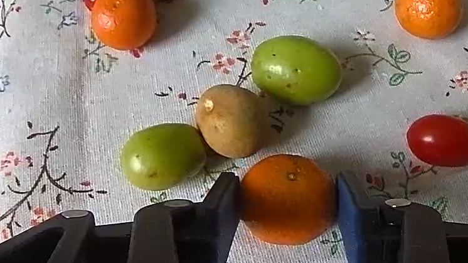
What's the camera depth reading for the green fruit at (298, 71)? 180mm
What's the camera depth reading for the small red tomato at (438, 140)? 174mm
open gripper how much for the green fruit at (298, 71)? 36mm
